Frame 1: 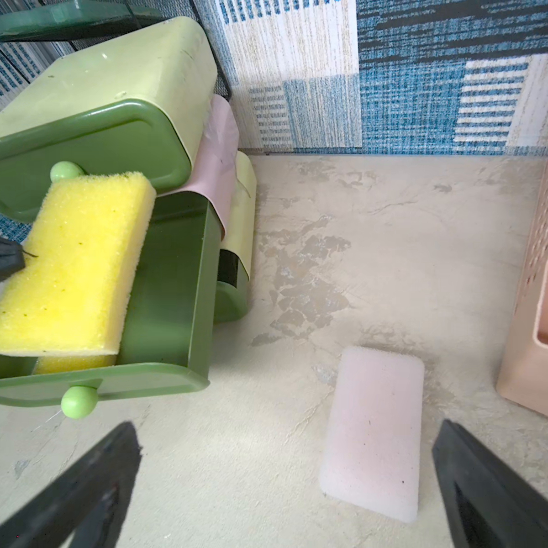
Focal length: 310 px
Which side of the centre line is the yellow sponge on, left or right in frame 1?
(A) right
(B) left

(B) left

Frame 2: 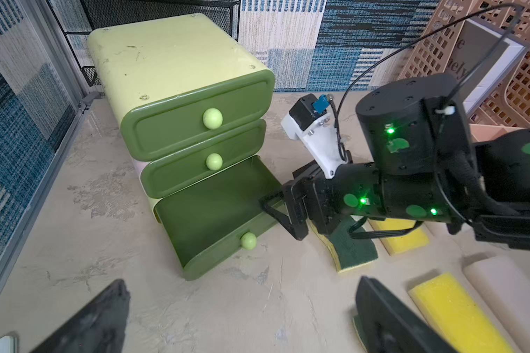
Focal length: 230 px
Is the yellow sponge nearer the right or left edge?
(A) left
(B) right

(B) right

